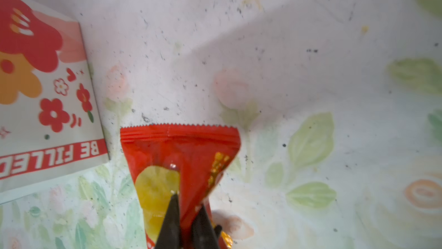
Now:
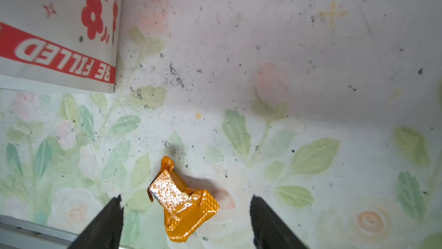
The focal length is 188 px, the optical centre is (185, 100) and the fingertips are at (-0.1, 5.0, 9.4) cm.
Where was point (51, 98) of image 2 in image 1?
[71, 185]
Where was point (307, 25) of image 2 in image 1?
[237, 19]
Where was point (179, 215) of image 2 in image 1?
out of view
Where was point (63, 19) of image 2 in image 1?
[20, 132]
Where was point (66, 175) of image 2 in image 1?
out of view
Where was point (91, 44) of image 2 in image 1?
[61, 135]
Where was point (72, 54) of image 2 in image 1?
[44, 152]
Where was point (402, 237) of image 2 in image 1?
out of view
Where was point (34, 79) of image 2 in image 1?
[19, 186]
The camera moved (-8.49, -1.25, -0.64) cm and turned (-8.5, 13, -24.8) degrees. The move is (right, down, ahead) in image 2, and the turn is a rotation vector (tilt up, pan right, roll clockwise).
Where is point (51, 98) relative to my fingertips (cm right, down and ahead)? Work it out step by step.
In image 1: (71, 185)
Lens distortion: small
Without the rotation = (71, 185) rotated by (8.5, -13, 24.8) degrees = (-16, 94)
Parallax in x = -16 - 51 = -67 px
Pixels from centre = -16 - 185 = -201 px
Depth = (focal length * move right - pixels from centre * move ahead) / parallax = (188 * (-8.49) - (-201) * (-0.64)) / (-67) = (-1596.12 - 128.64) / (-67) = -1724.76 / (-67) = 25.7 cm
Right of the camera = (x - centre x) * depth / focal length = (51 - 185) * 25.7 / 188 = -18.3 cm
Down from the camera = (y - centre y) * depth / focal length = (98 - 100) * 25.7 / 188 = -0.3 cm
Offset = (right, down, depth) - fingertips = (-18.3, -0.3, 25.7) - (-0.1, 5.0, 9.4) = (-18.2, -5.3, 16.3) cm
If I closed now, would that point be between the fingertips? no
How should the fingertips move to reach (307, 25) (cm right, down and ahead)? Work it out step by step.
In image 1: (237, 19)
Lens distortion: small
Without the rotation = (237, 19) rotated by (8.5, -13, 24.8) degrees = (231, 12)
Parallax in x = 231 - 307 = -76 px
Pixels from centre = 231 - 185 = 46 px
Depth = (focal length * move right - pixels from centre * move ahead) / parallax = (188 * (-8.49) - 46 * (-0.64)) / (-76) = (-1596.12 - (-29.44)) / (-76) = -1566.68 / (-76) = 20.6 cm
Right of the camera ≈ 13.3 cm
Down from the camera ≈ -7.7 cm
Offset = (right, down, depth) - fingertips = (13.3, -7.7, 20.6) - (-0.1, 5.0, 9.4) = (13.4, -12.7, 11.2) cm
If I closed now, would that point be between the fingertips? no
